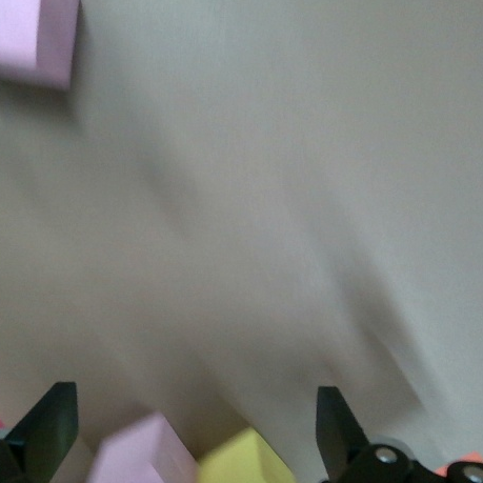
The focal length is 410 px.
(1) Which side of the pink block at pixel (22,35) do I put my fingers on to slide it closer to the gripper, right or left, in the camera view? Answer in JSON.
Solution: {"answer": "left"}
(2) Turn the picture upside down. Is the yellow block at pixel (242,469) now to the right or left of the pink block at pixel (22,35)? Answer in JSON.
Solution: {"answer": "left"}
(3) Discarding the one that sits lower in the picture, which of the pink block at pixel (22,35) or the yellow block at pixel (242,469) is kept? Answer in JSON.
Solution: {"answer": "the pink block"}
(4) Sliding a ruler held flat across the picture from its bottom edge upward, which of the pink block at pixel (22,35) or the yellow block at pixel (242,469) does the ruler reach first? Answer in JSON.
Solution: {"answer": "the yellow block"}
